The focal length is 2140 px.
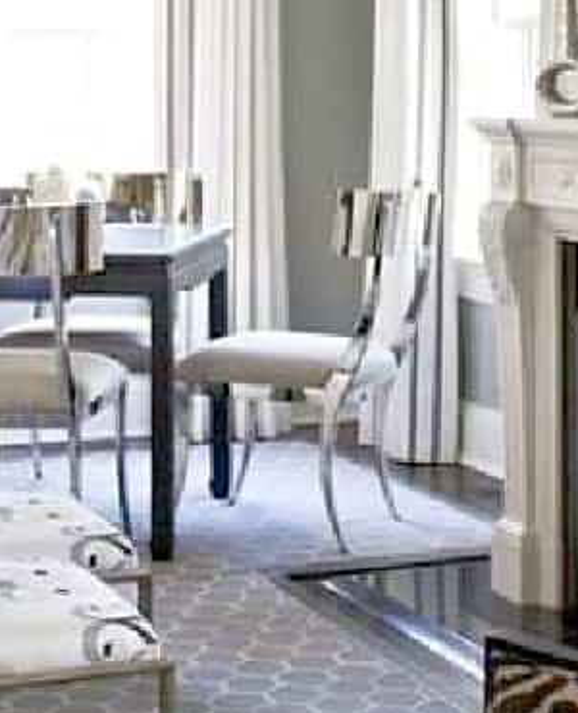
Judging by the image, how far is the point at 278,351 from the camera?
572 cm

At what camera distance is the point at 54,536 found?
3970mm

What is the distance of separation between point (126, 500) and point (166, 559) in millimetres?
454

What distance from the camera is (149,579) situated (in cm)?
396

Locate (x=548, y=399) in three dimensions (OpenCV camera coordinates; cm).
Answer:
(61, 10, 504)

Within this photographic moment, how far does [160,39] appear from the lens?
6.89 meters

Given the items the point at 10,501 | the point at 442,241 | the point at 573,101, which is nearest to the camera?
the point at 10,501

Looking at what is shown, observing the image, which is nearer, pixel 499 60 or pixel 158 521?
pixel 158 521

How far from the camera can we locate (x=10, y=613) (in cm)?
347

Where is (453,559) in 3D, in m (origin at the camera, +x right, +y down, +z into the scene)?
(0.42, 0.51, 5.45)

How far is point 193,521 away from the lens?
19.3ft

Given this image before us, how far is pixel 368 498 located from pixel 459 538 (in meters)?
0.55

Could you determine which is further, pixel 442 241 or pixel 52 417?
pixel 442 241

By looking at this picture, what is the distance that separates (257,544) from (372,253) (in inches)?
32.4

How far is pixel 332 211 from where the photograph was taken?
23.9 ft

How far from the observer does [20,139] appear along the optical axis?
22.9 feet

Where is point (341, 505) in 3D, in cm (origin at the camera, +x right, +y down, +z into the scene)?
(15, 42, 608)

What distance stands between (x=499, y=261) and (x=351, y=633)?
38.2 inches

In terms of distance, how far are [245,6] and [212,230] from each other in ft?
4.12

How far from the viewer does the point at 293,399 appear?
713 centimetres

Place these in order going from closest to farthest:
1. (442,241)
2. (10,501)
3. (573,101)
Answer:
(10,501) → (573,101) → (442,241)

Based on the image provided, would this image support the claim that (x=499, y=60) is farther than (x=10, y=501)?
Yes

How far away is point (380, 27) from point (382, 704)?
2.98 metres
